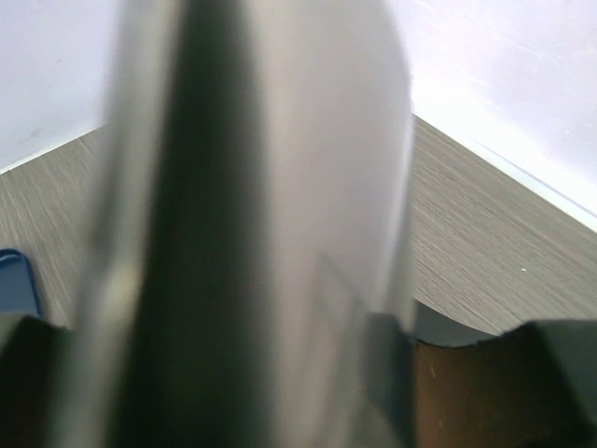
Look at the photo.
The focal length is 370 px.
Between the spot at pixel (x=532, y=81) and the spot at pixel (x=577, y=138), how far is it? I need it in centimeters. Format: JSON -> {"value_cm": 7.1}
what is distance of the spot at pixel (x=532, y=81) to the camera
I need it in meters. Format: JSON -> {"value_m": 0.359}
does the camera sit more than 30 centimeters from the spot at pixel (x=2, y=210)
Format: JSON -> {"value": true}
